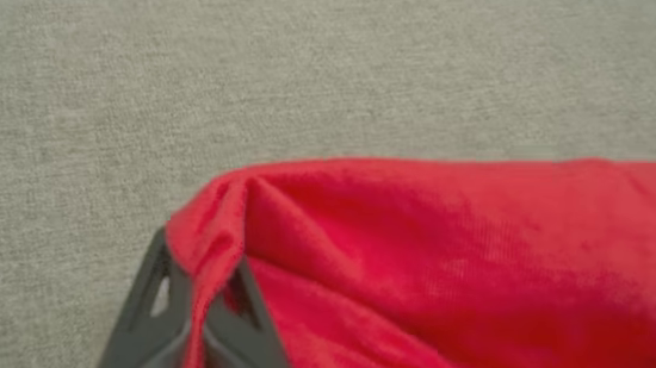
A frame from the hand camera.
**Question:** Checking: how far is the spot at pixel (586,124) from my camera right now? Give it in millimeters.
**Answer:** roughly 256 millimeters

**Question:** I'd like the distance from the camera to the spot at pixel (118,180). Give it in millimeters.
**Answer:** roughly 167 millimeters

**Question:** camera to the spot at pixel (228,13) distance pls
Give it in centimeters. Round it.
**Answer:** roughly 24 centimeters

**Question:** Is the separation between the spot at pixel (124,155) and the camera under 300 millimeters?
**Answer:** yes

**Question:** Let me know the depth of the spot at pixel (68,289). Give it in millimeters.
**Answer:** roughly 141 millimeters

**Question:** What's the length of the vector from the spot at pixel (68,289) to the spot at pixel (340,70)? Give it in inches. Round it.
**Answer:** roughly 5 inches

